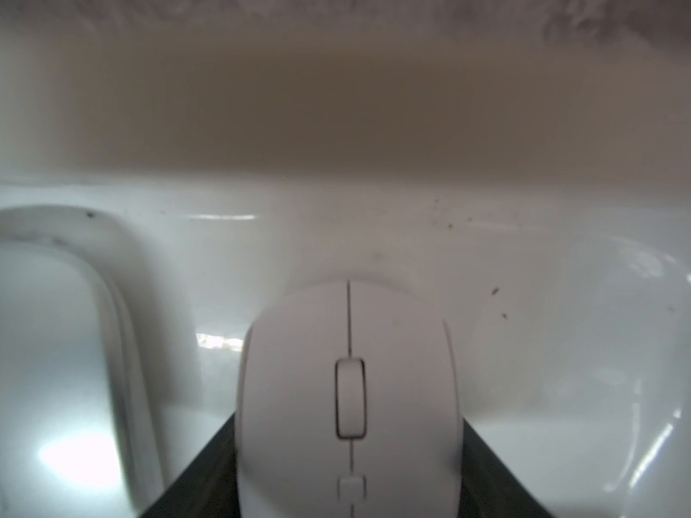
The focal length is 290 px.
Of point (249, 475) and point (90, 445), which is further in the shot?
point (90, 445)

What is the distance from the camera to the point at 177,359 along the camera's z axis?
0.09 metres

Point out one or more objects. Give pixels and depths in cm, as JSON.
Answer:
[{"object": "white mouse", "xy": [350, 394], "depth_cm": 7.0}]

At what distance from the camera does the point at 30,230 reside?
81mm

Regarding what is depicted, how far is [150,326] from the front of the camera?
8.9 centimetres

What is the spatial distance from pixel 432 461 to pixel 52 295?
0.11m

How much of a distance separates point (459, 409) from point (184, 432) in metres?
0.09

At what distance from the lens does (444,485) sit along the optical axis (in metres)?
0.07

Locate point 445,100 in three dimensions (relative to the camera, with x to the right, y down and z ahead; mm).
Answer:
(26, -39, 75)

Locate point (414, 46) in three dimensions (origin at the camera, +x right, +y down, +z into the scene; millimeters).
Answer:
(17, -50, 71)

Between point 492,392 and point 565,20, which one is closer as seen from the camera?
point 565,20

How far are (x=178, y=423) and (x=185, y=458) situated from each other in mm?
14

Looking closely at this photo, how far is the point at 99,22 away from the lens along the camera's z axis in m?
0.07

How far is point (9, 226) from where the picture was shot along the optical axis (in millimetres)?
81

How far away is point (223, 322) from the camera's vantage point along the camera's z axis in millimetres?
87

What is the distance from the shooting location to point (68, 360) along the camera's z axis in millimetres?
90

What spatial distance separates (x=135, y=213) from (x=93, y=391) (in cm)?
5.7
